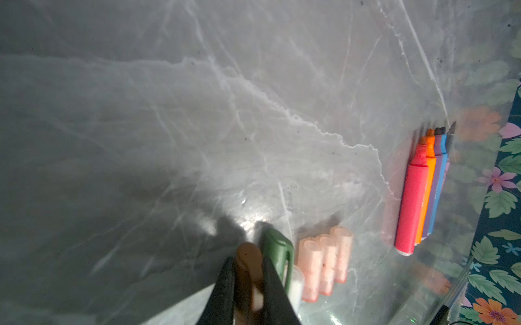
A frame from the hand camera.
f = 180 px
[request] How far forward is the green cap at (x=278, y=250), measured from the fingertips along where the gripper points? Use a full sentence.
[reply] The along-axis distance from the fingertips to the green cap at (x=278, y=250) works out to 0.5 cm.
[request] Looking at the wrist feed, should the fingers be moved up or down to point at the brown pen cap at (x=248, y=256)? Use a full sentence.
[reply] For the jaws to point directly at the brown pen cap at (x=248, y=256), the camera frame direction is up.
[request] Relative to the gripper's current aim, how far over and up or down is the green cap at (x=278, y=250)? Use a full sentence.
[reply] You point straight at the green cap at (x=278, y=250) after moving 1.6 cm to the right and 0.6 cm up.
